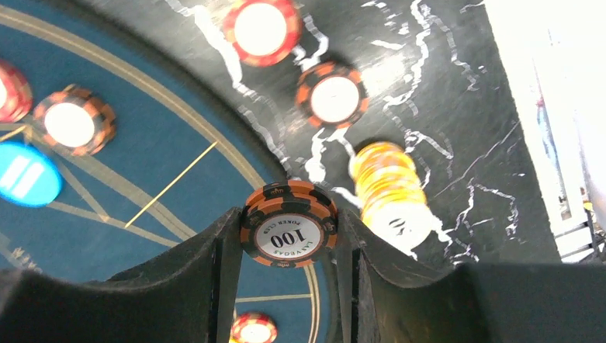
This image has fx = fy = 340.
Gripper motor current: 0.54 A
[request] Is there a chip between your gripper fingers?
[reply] Yes, there is a chip between the gripper fingers.
[request] Looking at this photo, is point (251, 216) or point (178, 14) farther from where the picture was taken?
[reply] point (178, 14)
[request] farther from camera: the red-and-white chip @ (261, 28) than point (112, 140)? (yes/no)
[reply] no
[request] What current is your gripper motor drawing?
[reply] My gripper motor is drawing 0.54 A.
[request] Would you say the orange chip @ (334, 97) is behind point (457, 178), depth-wise, from the camera's view? (yes/no)
[reply] no
[request] What's the distance to point (74, 211) from the camera position, in cm? Leave out the unit.
[reply] 26.1
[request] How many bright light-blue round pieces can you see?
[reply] Just one
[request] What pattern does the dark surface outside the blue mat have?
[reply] White marble-like veins
